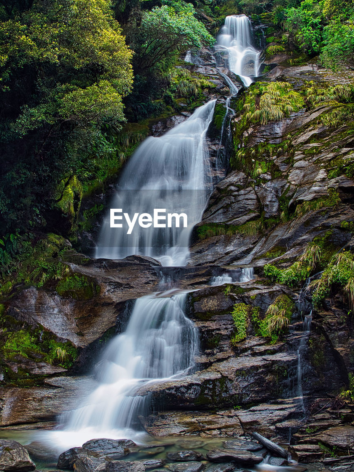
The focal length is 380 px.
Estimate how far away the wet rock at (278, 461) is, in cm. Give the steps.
Edge pixels: (268, 460), (286, 462)
Actual size: about 32.9 cm
Size in pixels = sqrt((286 - 268)^2 + (462 - 460)^2) = 18 px
Distance = focal length * actual size / size in pixels = 380 * 32.9 / 18 = 694.6 cm
